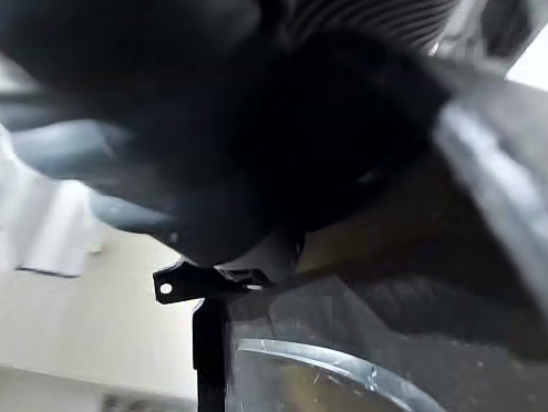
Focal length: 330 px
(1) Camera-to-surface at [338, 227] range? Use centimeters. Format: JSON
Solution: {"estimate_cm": 7.5}
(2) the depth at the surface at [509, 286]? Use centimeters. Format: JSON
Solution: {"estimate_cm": 5.0}
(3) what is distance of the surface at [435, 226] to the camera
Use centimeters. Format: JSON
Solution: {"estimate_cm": 5.9}
